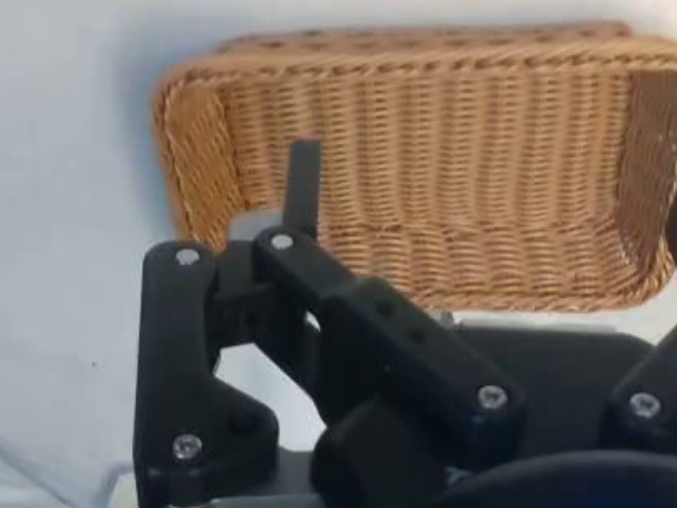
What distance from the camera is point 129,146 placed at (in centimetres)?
65.0

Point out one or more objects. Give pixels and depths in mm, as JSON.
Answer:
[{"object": "wicker basket", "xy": [196, 153], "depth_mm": 593}]

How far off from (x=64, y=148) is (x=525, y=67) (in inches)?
11.65

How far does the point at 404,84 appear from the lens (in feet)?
1.962

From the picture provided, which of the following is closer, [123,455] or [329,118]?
[329,118]

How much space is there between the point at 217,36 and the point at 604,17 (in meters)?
0.219

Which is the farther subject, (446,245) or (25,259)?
(25,259)

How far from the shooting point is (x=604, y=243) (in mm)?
656

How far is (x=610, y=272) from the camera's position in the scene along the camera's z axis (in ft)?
2.122

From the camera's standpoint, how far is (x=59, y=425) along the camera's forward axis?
83.7 cm

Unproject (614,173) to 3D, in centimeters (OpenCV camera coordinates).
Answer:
(17.2, -5.0, 64.0)

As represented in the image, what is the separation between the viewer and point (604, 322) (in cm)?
73.3

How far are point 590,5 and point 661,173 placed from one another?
0.102m

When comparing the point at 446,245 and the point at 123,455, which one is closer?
the point at 446,245

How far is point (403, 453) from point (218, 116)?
493 millimetres

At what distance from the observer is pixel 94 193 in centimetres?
67.6

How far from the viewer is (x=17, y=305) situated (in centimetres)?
74.7

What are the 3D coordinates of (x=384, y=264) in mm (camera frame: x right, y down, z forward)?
(30, 6, 657)
